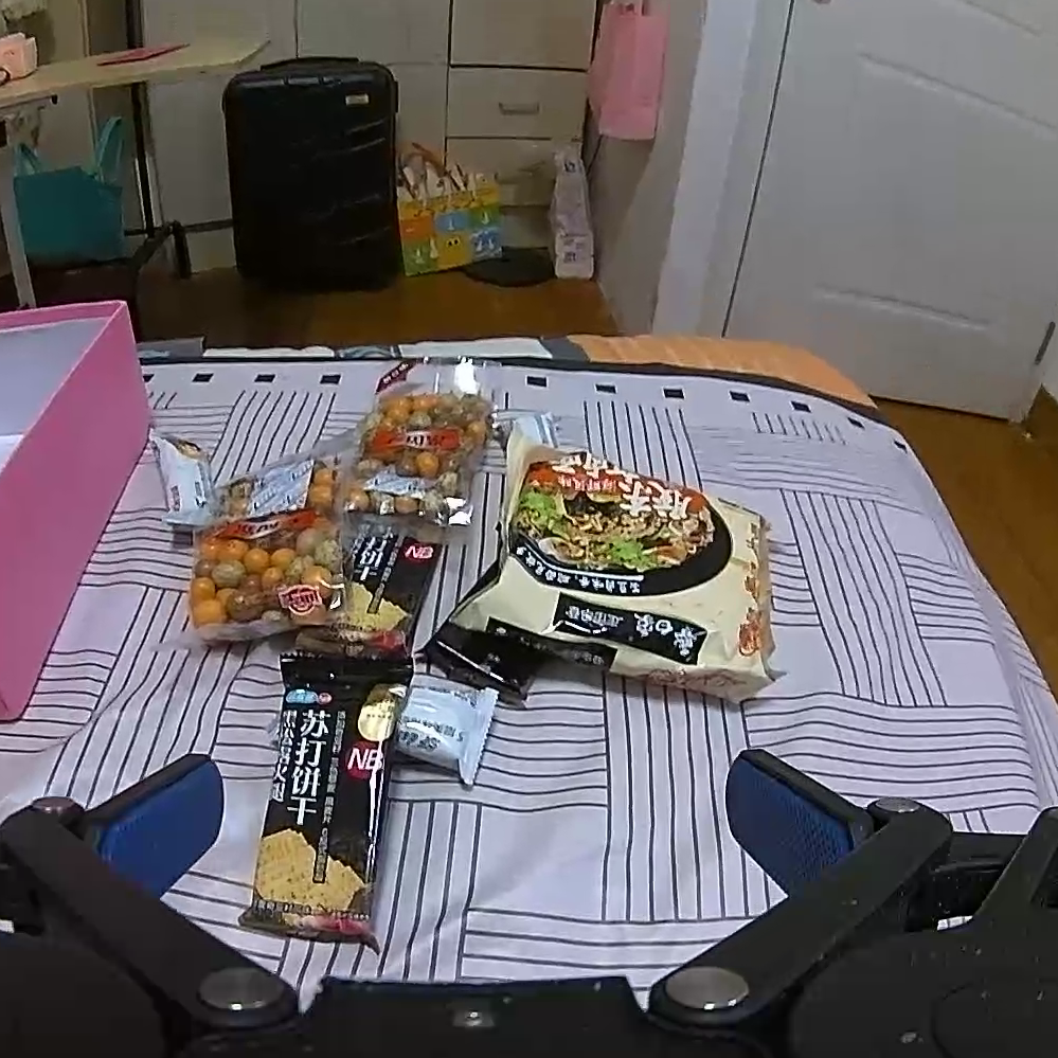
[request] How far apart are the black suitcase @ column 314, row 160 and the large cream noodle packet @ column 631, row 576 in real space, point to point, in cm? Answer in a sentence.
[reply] The straight-line distance between the black suitcase @ column 314, row 160 and the large cream noodle packet @ column 631, row 576 is 144.4 centimeters.
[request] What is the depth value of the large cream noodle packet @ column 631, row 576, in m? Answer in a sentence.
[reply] In camera coordinates, the large cream noodle packet @ column 631, row 576 has a depth of 0.404 meters.
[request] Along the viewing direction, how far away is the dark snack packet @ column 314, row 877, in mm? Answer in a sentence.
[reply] From where the picture was taken, the dark snack packet @ column 314, row 877 is about 308 millimeters away.
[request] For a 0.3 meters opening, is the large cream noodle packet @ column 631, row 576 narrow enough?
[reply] yep
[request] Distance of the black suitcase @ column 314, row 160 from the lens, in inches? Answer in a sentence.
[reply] The z-distance from the camera to the black suitcase @ column 314, row 160 is 57.6 inches.
